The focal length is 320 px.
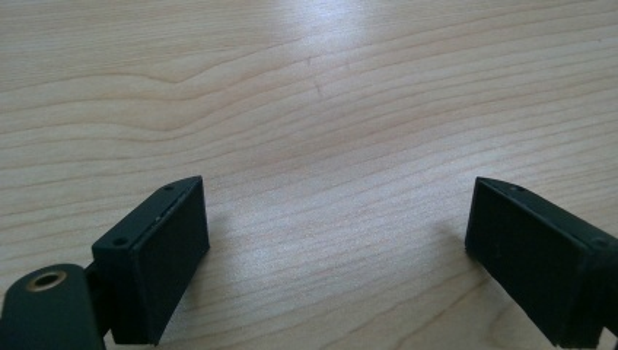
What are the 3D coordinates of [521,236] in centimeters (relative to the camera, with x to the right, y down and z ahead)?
(4.8, 1.4, 7.1)

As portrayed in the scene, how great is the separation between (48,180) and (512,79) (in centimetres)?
18.7

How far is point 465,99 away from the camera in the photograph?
13.0 cm

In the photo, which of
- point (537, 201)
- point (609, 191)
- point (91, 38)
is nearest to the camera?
point (537, 201)

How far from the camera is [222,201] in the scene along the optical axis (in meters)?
0.109

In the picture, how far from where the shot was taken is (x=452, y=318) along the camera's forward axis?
9.3 cm

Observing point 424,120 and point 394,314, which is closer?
point 394,314

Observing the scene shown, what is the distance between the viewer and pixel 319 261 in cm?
10.0

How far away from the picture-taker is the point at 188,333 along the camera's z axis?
0.298 feet

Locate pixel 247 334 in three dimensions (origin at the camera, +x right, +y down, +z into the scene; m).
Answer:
(-0.018, 0.046, 0.091)

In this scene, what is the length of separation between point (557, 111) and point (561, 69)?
0.082 feet

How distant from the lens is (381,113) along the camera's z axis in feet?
0.415

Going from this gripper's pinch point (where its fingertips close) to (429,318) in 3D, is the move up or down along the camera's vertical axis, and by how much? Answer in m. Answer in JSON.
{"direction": "down", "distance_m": 0.035}

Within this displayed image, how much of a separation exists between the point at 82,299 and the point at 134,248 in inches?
0.43

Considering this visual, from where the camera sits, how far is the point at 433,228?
0.346 feet

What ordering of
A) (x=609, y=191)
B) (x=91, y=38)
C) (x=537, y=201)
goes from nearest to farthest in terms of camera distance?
(x=537, y=201), (x=609, y=191), (x=91, y=38)

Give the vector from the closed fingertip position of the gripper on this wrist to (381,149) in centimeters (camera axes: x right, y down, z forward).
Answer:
(1.7, -1.7, 0.5)

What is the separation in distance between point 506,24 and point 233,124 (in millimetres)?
138

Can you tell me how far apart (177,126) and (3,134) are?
2.59 inches

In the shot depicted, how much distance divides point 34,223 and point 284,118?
3.66 inches

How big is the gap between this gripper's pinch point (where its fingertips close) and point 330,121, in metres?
0.030

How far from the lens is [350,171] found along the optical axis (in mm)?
115

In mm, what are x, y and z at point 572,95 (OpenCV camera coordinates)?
(110, -33, 131)

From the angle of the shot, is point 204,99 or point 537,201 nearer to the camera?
point 537,201

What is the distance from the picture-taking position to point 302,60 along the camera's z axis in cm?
13.9

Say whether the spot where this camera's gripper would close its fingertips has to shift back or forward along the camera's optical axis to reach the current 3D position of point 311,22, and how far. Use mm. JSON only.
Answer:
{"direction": "forward", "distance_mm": 36}

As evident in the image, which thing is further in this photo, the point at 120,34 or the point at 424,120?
the point at 120,34
